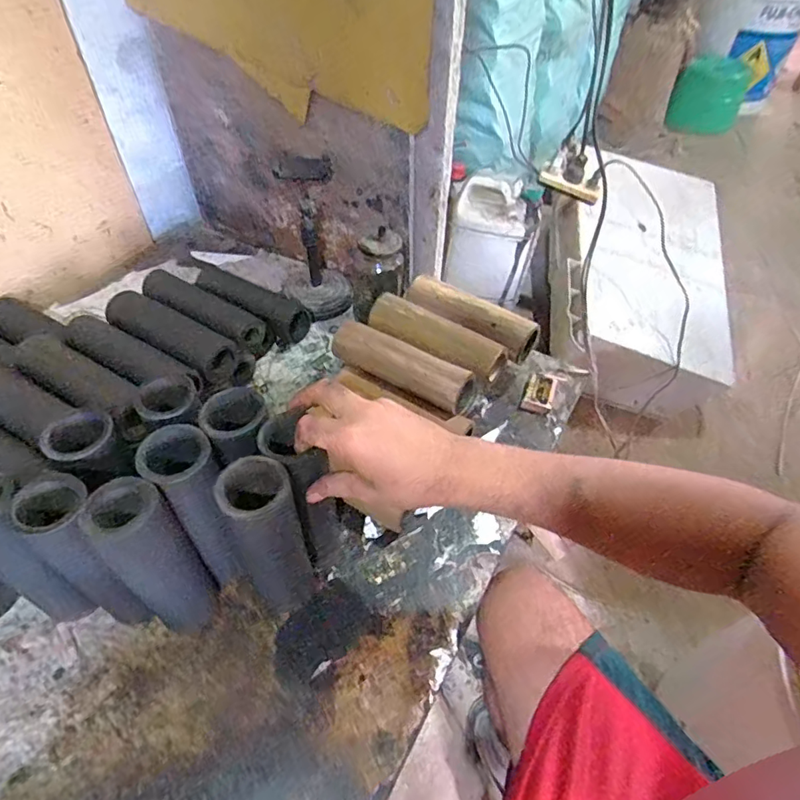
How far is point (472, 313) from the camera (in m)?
0.64
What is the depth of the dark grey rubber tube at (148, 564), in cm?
41.7
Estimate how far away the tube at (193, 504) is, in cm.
45.0
